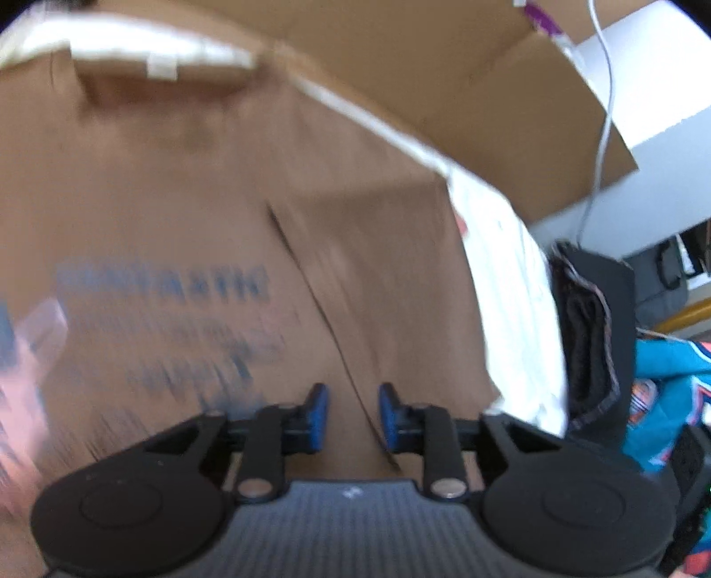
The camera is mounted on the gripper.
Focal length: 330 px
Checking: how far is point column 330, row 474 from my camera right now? Estimated at 147mm.
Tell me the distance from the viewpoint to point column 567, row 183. It's about 361mm away.
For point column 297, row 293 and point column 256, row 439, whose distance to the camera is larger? Looks like point column 297, row 293.
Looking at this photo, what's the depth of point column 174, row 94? Roughly 157mm from the viewpoint.
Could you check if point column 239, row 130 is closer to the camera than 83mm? No.
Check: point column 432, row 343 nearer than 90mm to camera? No.
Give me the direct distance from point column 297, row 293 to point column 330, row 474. 94mm or so.
